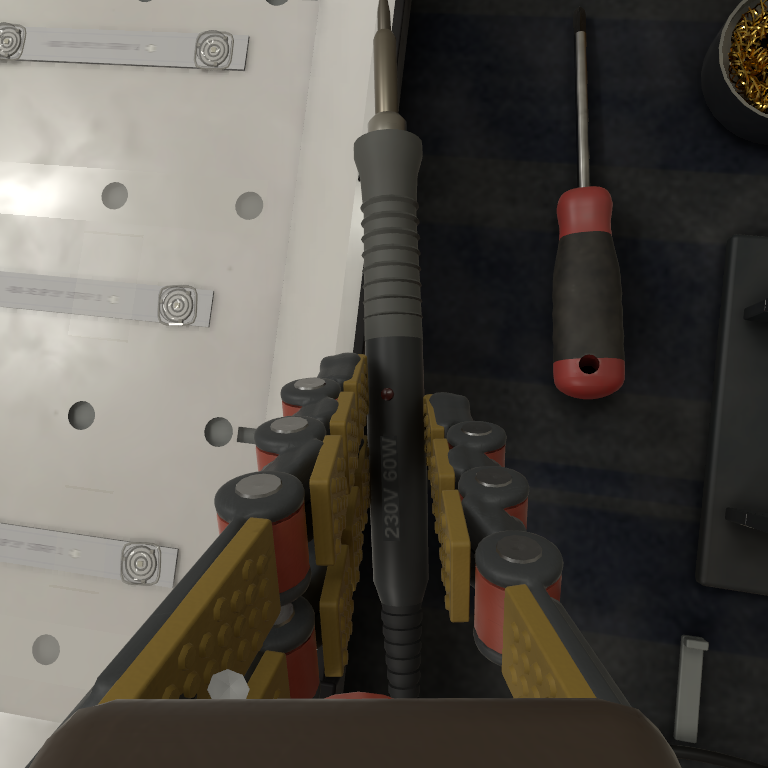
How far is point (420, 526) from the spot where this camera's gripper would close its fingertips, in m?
0.026

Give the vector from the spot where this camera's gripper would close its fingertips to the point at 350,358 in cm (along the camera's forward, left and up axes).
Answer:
(0.2, 1.3, 2.5)

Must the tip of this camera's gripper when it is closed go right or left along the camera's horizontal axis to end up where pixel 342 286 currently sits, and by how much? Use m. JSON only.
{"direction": "left", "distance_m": 0.020}

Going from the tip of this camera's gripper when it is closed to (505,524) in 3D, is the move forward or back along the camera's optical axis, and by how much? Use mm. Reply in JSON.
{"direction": "back", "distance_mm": 51}

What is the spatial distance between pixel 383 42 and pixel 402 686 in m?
0.195

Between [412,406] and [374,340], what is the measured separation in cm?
2.3

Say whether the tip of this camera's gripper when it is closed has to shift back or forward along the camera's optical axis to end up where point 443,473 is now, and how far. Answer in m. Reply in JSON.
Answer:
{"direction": "back", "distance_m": 0.033}

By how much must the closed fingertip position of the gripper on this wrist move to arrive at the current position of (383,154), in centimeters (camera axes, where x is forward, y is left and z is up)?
(1.4, 0.3, 8.7)

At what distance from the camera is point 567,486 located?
30.3 centimetres

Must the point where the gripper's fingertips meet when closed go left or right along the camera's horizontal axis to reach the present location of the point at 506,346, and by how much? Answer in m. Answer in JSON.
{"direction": "right", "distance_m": 0.059}

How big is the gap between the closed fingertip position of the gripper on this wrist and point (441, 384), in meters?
0.150

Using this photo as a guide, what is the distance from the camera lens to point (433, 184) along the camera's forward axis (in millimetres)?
324

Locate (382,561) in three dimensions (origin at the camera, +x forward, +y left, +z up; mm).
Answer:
(176, 0, -51)

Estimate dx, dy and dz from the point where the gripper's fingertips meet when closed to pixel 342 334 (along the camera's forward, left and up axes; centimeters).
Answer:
(7.4, 2.0, 3.8)

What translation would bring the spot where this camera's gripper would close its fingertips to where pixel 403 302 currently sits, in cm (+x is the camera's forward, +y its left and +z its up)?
(1.2, -0.2, 4.2)

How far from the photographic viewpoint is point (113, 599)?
0.902 feet

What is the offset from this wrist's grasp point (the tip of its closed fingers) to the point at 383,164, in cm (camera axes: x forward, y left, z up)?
(1.5, 0.3, 8.4)

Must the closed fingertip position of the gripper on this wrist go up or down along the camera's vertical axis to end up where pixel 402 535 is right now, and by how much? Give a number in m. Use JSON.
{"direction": "down", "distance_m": 0.025}

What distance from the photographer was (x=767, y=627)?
0.287 meters
